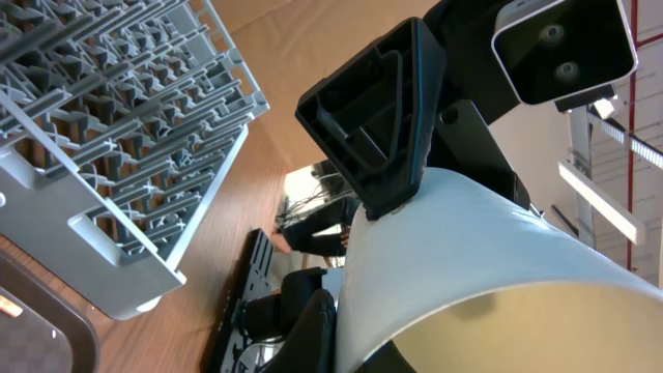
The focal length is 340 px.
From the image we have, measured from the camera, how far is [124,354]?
1.156 ft

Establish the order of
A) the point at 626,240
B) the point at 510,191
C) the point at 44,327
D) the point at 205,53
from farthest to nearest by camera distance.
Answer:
the point at 626,240, the point at 205,53, the point at 44,327, the point at 510,191

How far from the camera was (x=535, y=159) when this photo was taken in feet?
12.288

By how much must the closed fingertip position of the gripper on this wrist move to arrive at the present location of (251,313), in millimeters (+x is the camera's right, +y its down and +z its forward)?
(-124, 156, 409)

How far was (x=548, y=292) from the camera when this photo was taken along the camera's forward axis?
10.0cm

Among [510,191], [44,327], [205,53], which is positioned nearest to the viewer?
[510,191]

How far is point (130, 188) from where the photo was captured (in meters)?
0.402

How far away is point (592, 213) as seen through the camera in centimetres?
391.0

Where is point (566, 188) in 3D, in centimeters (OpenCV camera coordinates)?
(273.7, 0.9, 393.2)

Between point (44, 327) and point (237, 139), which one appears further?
point (237, 139)

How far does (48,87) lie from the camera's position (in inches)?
14.04

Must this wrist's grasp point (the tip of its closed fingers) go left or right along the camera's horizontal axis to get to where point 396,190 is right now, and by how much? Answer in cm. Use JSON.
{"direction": "right", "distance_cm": 1.8}

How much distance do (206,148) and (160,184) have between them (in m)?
0.113

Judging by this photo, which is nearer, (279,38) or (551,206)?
(279,38)

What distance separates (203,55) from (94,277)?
487 mm

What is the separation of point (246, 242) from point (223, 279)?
11.1cm

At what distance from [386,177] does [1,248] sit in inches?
13.74

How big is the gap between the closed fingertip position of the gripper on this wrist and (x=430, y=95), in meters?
0.077

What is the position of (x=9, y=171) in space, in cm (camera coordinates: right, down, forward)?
(-25.3, -1.2, 25.9)

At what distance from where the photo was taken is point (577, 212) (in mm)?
4109

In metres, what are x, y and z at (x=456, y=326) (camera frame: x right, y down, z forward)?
(0.044, 0.050, 0.120)

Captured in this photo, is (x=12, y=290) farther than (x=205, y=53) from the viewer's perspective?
No

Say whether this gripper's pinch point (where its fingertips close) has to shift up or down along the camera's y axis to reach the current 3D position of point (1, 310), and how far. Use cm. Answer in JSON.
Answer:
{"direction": "down", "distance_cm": 6.5}

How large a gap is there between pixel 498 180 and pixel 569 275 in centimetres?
12.9

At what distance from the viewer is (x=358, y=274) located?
0.084 metres

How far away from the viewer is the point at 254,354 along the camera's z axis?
52.2 centimetres

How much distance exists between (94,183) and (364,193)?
38.2 centimetres
